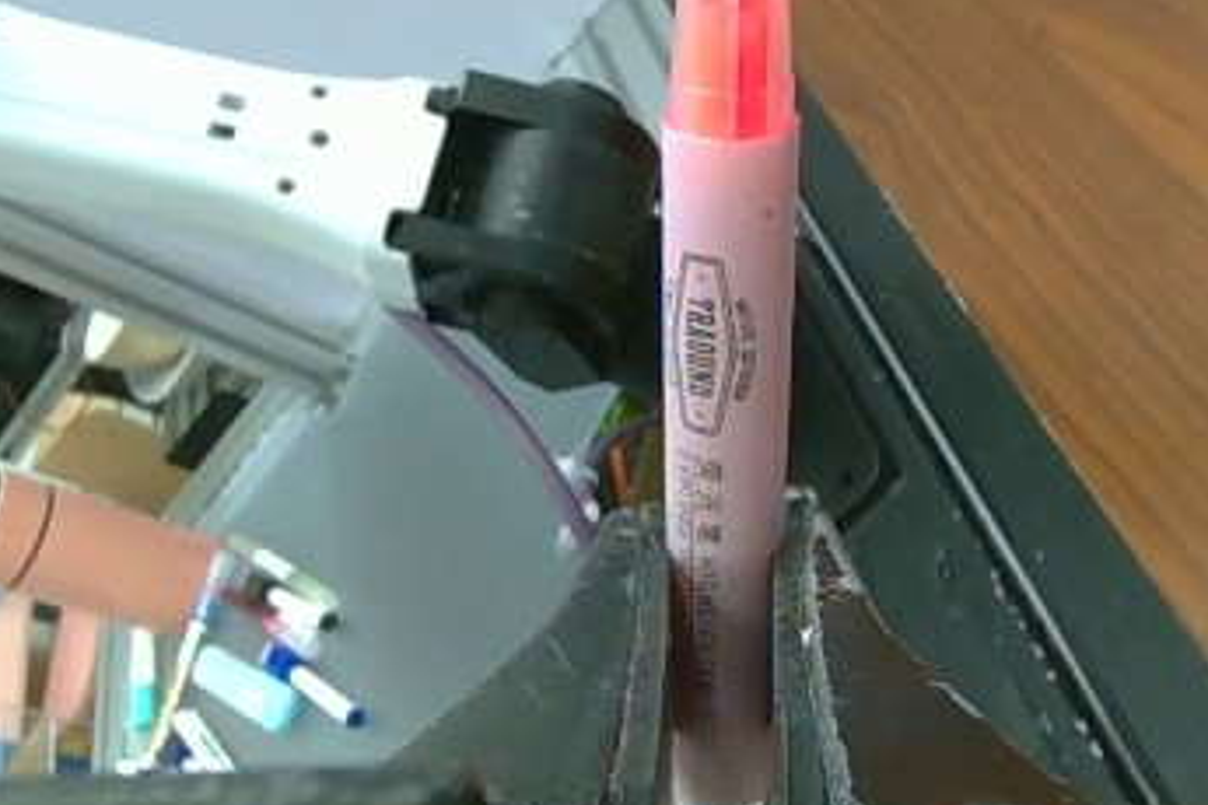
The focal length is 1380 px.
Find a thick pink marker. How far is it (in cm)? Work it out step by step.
Location: (730, 117)
Endpoints: (667, 320), (789, 320)
Size in pixels = 789 - 667 = 122 px
Actual size ≈ 1.0 cm
Depth = focal length × actual size / size in pixels = 1380 × 1.0 / 122 = 11.3 cm
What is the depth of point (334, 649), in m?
0.682
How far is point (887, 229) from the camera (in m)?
0.513
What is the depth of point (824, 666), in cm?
9.8
